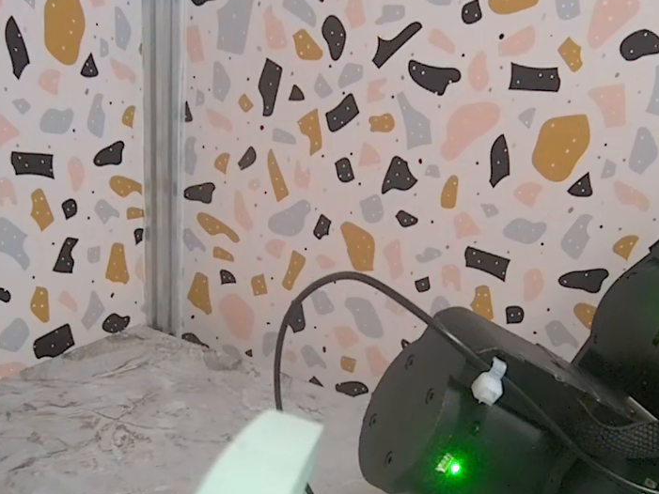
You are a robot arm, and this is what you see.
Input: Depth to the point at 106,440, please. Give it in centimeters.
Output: about 58.8 centimeters
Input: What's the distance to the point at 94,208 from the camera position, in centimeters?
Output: about 79.0 centimeters
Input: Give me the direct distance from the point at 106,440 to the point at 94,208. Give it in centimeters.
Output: about 29.7 centimeters
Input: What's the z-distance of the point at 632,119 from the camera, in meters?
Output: about 0.622 meters
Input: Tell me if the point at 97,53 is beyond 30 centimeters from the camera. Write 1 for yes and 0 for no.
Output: 1
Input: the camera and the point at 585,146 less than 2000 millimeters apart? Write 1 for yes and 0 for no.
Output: 1
